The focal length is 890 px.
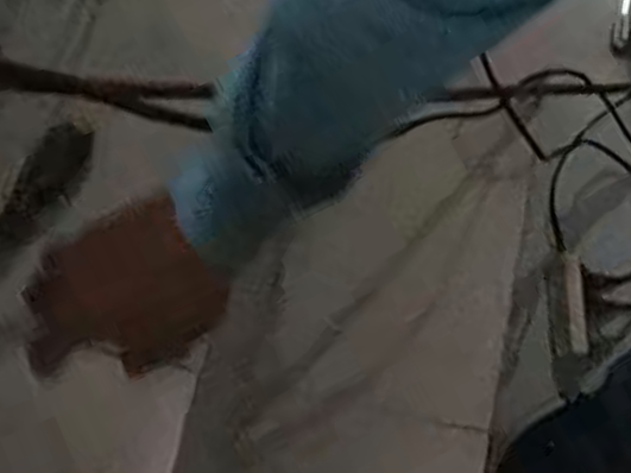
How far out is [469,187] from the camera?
2.924 ft

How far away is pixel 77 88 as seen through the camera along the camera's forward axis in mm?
607

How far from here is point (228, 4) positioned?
2.665 ft

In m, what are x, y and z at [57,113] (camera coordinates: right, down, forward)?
(-0.196, -0.097, 0.700)

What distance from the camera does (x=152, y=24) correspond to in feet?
2.583

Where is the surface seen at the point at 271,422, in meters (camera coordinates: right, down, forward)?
(-0.036, 0.164, 0.844)

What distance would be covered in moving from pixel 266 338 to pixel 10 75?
14.18 inches

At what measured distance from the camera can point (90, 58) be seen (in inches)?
30.56

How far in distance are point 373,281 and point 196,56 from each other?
27.2 centimetres

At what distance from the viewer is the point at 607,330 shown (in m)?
1.035

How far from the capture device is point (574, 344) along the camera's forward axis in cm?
103.3

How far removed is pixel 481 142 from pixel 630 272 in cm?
29.6

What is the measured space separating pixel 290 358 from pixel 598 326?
1.306ft

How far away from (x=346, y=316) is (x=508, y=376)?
0.276 metres

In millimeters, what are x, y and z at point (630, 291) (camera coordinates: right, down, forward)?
(377, 65, 1043)

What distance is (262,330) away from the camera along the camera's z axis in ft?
2.782

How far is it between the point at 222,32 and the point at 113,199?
0.630 ft

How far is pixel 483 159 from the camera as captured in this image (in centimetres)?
89.1
